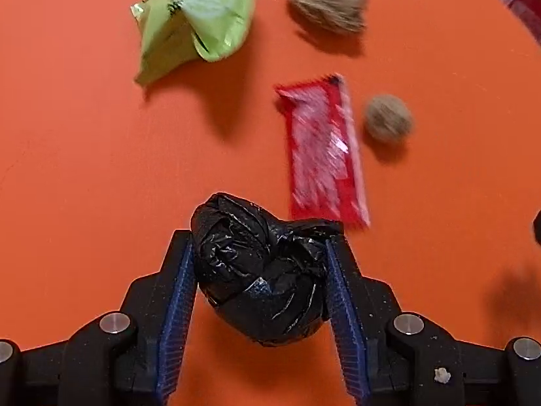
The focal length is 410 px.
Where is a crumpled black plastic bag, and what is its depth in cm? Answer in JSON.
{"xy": [260, 285], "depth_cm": 11.3}
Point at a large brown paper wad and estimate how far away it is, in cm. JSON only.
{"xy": [327, 4], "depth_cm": 21.8}
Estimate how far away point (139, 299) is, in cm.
8.8
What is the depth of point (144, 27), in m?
0.196
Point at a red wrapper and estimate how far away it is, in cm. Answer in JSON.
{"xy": [322, 150], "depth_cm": 20.3}
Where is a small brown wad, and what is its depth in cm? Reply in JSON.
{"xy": [388, 118], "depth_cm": 20.0}
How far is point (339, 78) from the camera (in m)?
0.211
